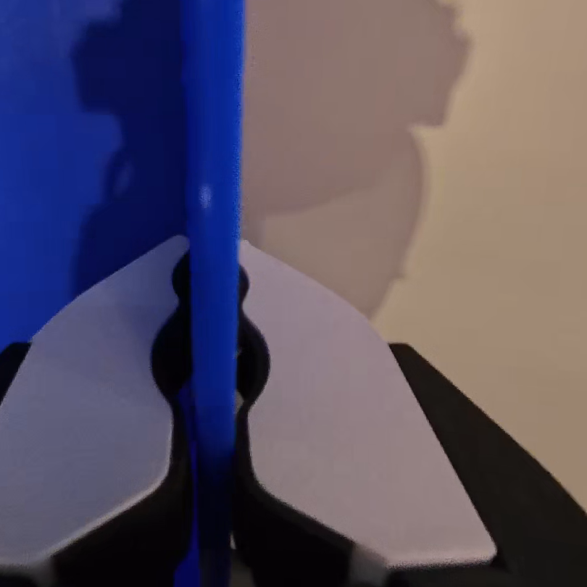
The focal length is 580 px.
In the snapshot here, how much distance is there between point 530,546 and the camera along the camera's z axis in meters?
0.07

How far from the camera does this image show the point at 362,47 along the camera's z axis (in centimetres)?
14.5

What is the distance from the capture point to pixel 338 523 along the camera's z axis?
7.0cm

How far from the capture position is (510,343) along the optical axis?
201mm

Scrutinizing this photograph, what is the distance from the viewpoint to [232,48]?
0.06 meters

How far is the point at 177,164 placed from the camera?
15.5 cm

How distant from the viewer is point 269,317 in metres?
0.10

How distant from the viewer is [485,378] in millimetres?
210

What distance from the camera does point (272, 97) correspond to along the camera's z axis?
15.3 centimetres
